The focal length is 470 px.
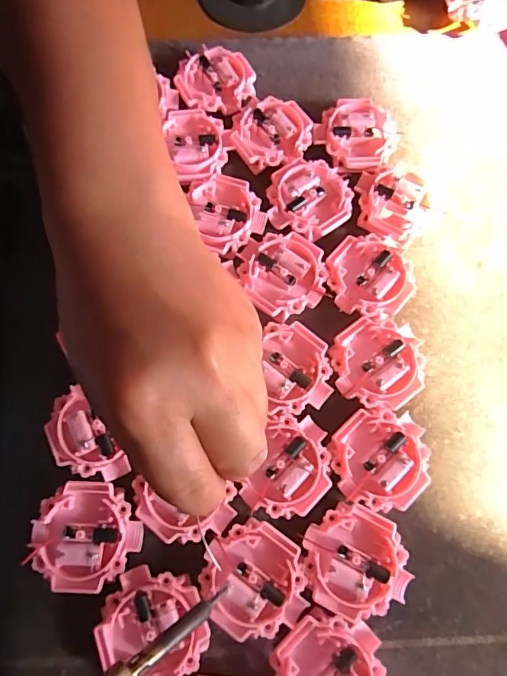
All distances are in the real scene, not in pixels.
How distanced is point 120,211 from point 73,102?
0.053 m

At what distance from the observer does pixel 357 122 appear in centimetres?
31.6

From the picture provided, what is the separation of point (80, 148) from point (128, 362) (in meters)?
0.097

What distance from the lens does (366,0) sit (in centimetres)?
37.4

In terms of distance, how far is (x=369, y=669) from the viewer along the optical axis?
22.6cm

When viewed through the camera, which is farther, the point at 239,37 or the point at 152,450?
the point at 239,37

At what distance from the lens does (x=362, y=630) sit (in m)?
0.235

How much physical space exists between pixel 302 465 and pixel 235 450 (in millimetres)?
91

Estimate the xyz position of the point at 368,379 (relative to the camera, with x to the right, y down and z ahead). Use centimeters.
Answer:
(6.5, 2.4, 26.6)

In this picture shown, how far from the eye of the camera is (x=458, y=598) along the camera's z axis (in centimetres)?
24.9

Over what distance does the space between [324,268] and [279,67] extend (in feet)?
0.548

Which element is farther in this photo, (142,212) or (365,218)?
(365,218)

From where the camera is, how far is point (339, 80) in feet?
1.131

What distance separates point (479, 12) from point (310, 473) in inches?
13.96

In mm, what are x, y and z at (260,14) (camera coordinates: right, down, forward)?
(5, -251, 366)

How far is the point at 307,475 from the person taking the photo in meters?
0.249

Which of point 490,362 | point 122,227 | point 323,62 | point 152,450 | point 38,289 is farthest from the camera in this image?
point 38,289

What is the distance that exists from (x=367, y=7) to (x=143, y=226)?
0.319m

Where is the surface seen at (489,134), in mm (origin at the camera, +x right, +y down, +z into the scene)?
(167, -144, 338)

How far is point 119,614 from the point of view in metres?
0.228

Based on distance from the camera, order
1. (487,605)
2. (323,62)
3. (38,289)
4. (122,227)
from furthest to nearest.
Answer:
(38,289) > (323,62) > (487,605) > (122,227)

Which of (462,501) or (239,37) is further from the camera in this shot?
(239,37)

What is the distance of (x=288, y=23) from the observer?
363 millimetres
